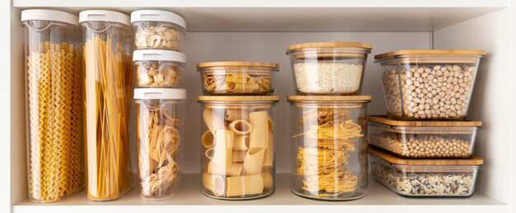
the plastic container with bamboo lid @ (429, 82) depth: 97.6 centimeters
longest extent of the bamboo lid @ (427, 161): 18.6 centimeters
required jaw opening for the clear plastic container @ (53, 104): 8.5 centimeters
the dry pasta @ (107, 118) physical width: 6.5 centimeters
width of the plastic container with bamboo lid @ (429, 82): 14.8 centimeters
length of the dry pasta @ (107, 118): 25.7 centimeters
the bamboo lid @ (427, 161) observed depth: 97.0 centimeters
